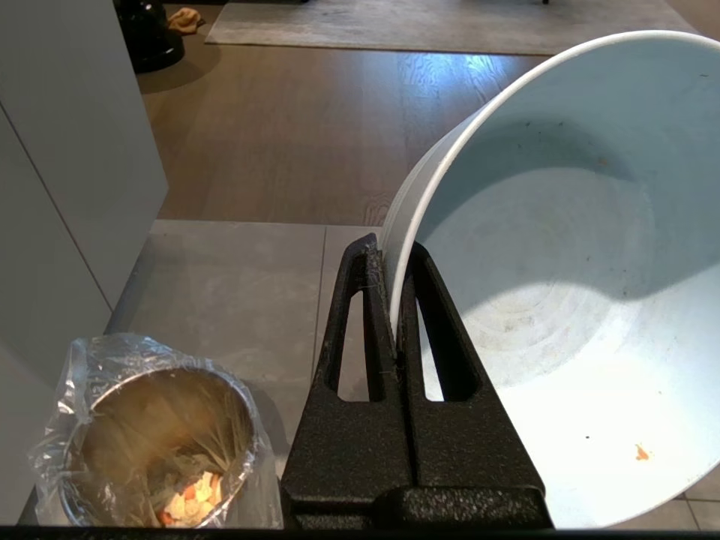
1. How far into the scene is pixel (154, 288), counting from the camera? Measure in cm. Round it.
Roughly 100 centimetres
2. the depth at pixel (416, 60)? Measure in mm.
Roughly 1785 millimetres
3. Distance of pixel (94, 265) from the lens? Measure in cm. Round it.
Roughly 77 centimetres
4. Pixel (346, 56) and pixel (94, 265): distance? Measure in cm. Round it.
Roughly 131 centimetres
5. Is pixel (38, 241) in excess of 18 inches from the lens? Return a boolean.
True
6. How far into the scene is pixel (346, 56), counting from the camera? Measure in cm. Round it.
Roughly 177 centimetres
